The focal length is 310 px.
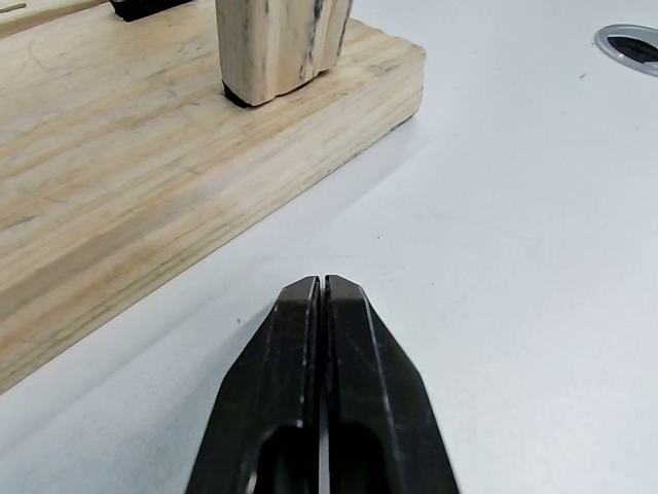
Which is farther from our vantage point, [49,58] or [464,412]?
[49,58]

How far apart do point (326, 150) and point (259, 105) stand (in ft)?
0.094

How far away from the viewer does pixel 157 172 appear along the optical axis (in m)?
0.093

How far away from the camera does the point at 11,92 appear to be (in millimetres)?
116

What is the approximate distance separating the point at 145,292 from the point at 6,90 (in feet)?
0.334

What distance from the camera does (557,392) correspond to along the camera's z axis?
0.279 feet

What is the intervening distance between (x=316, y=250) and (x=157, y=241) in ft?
0.164

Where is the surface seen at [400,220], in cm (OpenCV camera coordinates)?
(2.8, -1.7, 11.7)

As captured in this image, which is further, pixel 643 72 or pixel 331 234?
pixel 643 72

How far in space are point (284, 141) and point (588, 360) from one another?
0.376 feet

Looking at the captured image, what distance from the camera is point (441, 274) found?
0.105 metres

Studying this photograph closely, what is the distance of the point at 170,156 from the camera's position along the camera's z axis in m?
0.097

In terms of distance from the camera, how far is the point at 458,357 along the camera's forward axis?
0.297ft

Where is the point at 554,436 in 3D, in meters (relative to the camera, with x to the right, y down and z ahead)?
(0.058, 0.043, 0.079)

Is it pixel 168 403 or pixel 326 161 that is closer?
pixel 168 403

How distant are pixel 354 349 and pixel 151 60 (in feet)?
0.463

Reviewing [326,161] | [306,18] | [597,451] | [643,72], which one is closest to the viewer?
[597,451]

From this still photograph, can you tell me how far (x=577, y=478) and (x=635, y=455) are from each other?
18mm

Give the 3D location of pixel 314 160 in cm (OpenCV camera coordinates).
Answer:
(-0.4, -4.1, 12.0)

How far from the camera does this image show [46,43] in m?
0.136

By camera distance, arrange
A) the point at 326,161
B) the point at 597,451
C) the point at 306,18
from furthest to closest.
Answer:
the point at 326,161 > the point at 306,18 > the point at 597,451

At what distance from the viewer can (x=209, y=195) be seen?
98 mm

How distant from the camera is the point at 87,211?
8.5 centimetres
